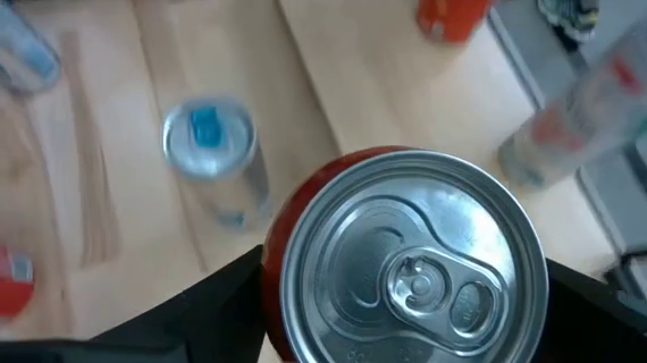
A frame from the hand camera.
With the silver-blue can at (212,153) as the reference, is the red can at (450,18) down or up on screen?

up

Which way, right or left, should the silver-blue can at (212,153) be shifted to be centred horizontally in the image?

right

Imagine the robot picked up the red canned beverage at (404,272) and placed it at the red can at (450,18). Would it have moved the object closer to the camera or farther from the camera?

farther

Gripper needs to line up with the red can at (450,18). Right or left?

right

